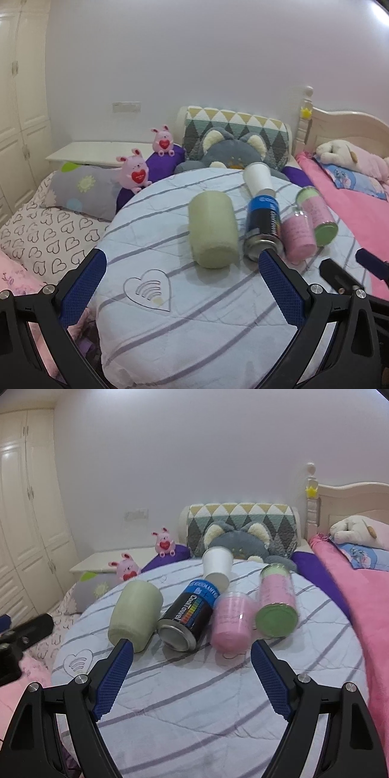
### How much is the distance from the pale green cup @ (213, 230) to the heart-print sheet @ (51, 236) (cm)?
Straight line: 93.7 cm.

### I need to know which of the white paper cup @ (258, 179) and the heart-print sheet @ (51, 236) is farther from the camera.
The more distant is the heart-print sheet.

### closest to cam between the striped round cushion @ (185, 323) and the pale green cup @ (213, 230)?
Closer: the striped round cushion

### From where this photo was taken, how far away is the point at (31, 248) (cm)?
About 64.3 cm.

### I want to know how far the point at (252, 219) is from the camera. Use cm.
Roughly 28.5 cm.

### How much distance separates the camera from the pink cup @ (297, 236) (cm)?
Looks like 26.2 cm.

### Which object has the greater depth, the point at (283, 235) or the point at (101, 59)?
The point at (101, 59), by depth.

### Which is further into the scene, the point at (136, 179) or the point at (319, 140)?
Farther: the point at (319, 140)

